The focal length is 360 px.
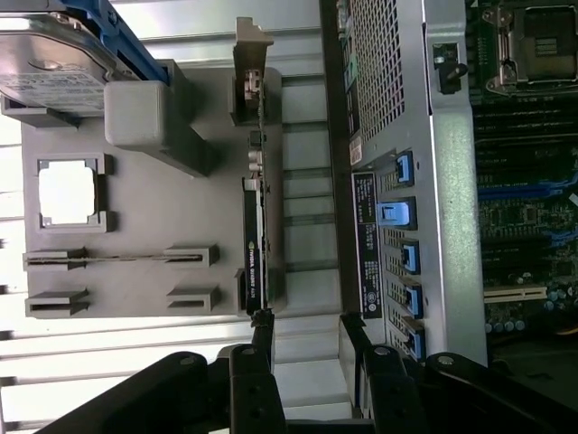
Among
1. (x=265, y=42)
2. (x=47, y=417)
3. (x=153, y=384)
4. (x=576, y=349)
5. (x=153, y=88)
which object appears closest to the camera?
(x=153, y=384)

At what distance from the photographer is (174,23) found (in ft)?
0.98

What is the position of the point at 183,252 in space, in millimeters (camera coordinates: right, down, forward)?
(-80, 24, 273)

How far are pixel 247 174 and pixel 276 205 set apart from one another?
0.04 m

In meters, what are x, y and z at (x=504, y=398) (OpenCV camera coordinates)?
(0.051, 0.042, 0.083)

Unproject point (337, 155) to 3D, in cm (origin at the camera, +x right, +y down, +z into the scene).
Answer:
(3.9, -5.3, 28.5)

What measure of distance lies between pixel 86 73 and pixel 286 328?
0.23 meters

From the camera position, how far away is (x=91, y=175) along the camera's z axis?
279 millimetres

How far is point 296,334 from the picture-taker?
0.31 metres

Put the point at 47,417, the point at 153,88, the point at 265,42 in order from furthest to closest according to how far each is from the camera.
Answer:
the point at 47,417 > the point at 265,42 > the point at 153,88

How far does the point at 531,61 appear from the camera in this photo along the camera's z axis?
0.916ft

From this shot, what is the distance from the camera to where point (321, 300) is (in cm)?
30.5

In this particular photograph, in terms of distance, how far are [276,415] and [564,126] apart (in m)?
0.33

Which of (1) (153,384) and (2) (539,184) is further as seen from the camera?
(2) (539,184)

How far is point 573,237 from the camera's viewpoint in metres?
0.29

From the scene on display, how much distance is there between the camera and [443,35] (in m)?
0.14

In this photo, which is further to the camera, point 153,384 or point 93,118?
point 93,118

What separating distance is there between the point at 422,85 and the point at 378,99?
0.201 feet

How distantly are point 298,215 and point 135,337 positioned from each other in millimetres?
176

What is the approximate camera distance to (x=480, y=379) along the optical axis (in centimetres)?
9.1

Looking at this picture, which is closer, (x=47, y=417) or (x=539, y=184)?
(x=539, y=184)

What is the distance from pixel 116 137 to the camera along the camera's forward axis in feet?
0.52

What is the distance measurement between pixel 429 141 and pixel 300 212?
172mm
